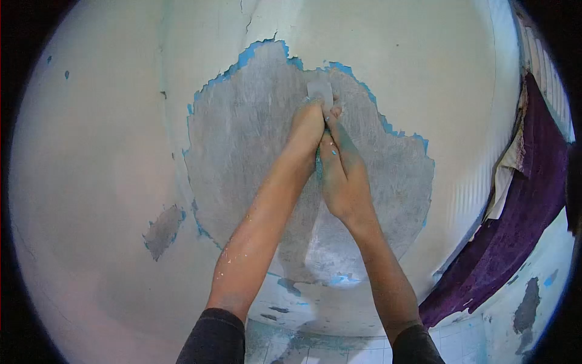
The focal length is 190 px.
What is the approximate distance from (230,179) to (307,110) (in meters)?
0.286

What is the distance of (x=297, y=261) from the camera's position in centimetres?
56.5

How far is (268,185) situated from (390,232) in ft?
1.176

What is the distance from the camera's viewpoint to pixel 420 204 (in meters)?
0.366

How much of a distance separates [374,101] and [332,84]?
0.260ft

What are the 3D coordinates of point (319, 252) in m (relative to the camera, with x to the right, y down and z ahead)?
(0.072, 0.188, 0.525)

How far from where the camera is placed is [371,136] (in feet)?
1.031

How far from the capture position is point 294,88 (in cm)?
29.4

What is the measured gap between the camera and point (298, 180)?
24.3 centimetres

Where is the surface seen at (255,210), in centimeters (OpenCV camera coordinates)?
(-5.1, 2.8, 23.5)

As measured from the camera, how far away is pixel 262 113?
0.333m

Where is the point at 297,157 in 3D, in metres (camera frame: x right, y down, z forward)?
(0.003, -0.039, 0.231)

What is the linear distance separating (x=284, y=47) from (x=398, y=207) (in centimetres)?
40.5

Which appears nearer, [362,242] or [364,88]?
[362,242]

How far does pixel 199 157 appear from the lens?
0.419 meters

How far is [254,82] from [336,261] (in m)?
0.519

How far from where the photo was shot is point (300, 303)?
766 millimetres

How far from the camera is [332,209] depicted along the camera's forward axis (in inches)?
8.48

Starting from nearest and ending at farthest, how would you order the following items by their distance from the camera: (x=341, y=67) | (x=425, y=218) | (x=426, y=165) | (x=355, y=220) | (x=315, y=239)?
(x=355, y=220), (x=341, y=67), (x=426, y=165), (x=425, y=218), (x=315, y=239)

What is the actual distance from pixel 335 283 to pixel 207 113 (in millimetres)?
663

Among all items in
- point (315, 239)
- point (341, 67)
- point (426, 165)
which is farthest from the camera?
point (315, 239)

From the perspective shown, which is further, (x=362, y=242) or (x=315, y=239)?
(x=315, y=239)

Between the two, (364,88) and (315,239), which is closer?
(364,88)
